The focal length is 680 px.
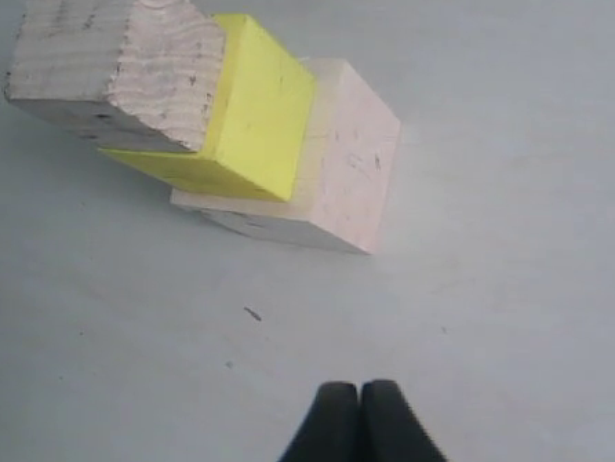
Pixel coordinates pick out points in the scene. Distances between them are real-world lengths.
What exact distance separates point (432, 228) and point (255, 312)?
0.115 m

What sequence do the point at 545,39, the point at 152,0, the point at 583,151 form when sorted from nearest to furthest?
1. the point at 152,0
2. the point at 583,151
3. the point at 545,39

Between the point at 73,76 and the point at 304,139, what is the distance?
11.1 cm

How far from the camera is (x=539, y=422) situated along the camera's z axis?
12.25 inches

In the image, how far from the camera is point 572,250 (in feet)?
1.053

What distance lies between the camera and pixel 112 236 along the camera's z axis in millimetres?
463

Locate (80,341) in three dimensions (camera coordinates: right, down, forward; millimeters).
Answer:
(-147, 72, 456)

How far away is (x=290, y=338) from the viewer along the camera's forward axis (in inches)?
15.07

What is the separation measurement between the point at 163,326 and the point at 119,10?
239 millimetres

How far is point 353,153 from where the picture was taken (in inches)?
13.08

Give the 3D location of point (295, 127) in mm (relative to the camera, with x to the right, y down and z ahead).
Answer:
(-5, -46, 305)

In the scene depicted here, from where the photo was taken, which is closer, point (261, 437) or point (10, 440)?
point (261, 437)

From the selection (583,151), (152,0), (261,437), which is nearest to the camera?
(152,0)

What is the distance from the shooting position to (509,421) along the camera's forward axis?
12.51 inches

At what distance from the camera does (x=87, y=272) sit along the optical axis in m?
0.466

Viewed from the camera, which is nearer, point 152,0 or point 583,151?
point 152,0

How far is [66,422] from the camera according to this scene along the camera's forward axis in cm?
44.5

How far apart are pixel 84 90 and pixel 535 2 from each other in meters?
0.246

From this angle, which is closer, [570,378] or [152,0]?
[152,0]

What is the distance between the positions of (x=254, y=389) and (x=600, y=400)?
18.4cm

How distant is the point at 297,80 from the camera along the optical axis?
30.2 centimetres

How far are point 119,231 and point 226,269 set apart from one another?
0.092m

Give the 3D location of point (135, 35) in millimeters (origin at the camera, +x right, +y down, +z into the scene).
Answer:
(-56, -64, 229)
